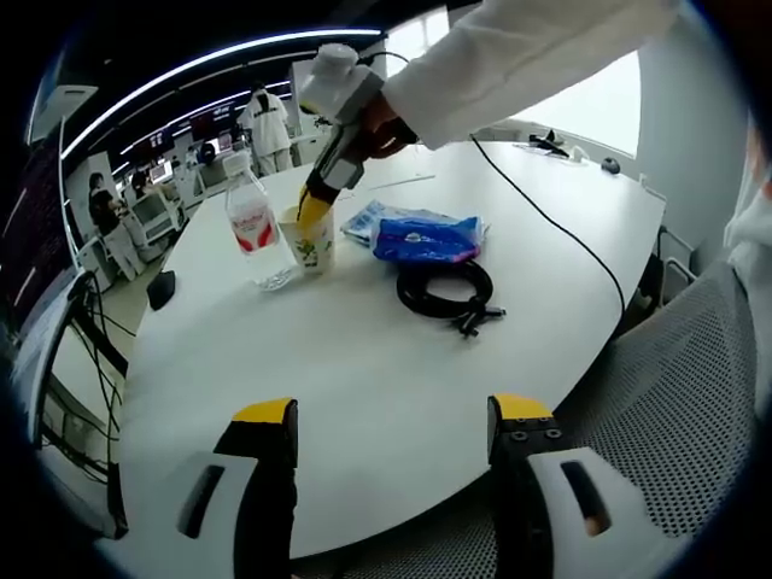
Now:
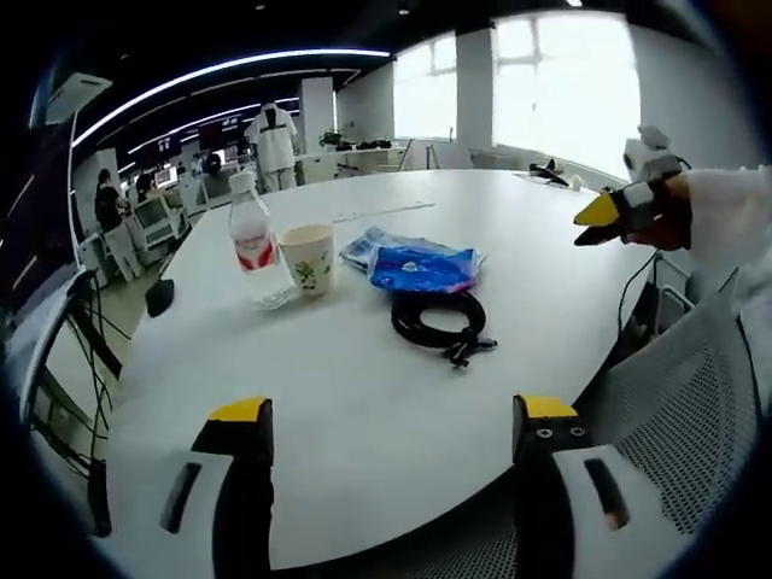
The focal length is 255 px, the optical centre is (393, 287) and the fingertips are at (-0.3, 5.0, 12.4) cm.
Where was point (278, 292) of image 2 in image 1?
[280, 272]
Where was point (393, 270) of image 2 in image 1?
[396, 242]
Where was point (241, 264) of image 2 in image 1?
[241, 246]
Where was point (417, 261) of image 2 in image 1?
[420, 231]
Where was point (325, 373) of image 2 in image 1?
[331, 351]
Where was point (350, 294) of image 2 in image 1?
[353, 269]
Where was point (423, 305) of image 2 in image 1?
[429, 275]
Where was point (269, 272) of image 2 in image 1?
[269, 252]
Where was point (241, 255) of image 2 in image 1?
[240, 236]
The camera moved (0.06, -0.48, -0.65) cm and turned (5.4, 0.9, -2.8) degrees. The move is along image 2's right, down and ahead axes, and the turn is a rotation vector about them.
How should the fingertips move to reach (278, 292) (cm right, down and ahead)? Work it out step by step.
Same point in image 1: (280, 272)
Lens distortion: small
With the camera's turn undone = (280, 272) rotated by (-5.4, -0.9, 2.8) degrees = (276, 290)
Disparity in x = 276 - 278 = -2 px, too small to triangulate
Estimated depth ~ 30.6 cm
Right of the camera ~ -15.0 cm
Down from the camera ~ 0.6 cm
From the fingertips = (right, down, depth) - fingertips = (-15.0, 0.6, 30.6) - (-0.3, 5.0, 12.4) = (-14.7, -4.4, 18.2) cm
Between the fingers? no
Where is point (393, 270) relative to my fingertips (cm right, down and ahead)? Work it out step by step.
Same point in image 1: (396, 242)
Lens distortion: small
With the camera's turn undone = (396, 242) rotated by (-5.4, -0.9, 2.8) degrees = (394, 267)
Disparity in y = 267 - 270 = -3 px, too small to triangulate
Estimated depth ~ 32.4 cm
Right of the camera = (x - centre x) * depth / focal length = (393 - 393) * 32.4 / 255 = 0.0 cm
Down from the camera = (y - centre y) * depth / focal length = (270 - 287) * 32.4 / 255 = -2.2 cm
From the fingertips = (right, down, depth) - fingertips = (0.0, -2.2, 32.4) - (-0.3, 5.0, 12.4) = (0.3, -7.2, 20.0) cm
Between the fingers? no
